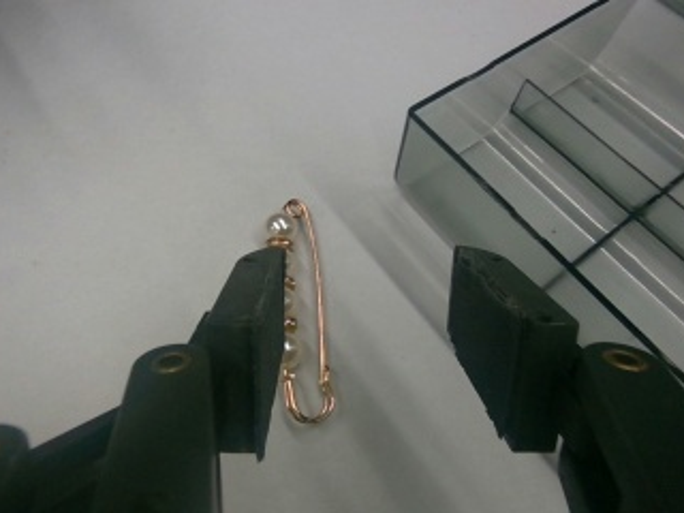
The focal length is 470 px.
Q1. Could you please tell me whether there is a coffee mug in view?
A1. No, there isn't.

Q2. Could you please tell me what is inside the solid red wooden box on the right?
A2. The box on the right is actually clear plastic rather than red wood, and it looks empty.

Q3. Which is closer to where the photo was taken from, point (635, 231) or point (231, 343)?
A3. Point (231, 343)

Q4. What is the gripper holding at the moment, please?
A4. Nothing; its jaws are open.

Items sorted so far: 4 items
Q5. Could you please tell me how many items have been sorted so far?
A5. So far, 4 items have been sorted.

